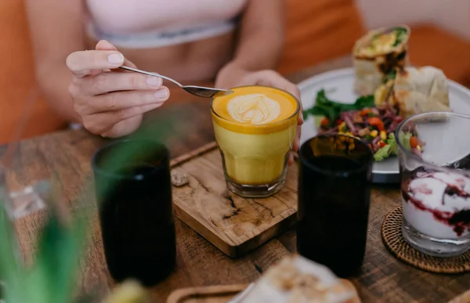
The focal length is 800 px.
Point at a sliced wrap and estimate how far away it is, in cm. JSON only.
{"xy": [416, 91], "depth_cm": 96.6}
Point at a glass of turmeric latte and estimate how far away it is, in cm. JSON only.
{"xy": [254, 138], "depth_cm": 76.5}
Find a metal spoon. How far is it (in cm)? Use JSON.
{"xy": [187, 88], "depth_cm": 82.2}
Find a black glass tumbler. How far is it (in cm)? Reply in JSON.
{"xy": [136, 210], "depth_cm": 66.9}
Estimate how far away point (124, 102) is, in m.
0.83
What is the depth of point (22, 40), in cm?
121.8
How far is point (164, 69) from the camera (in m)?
1.16
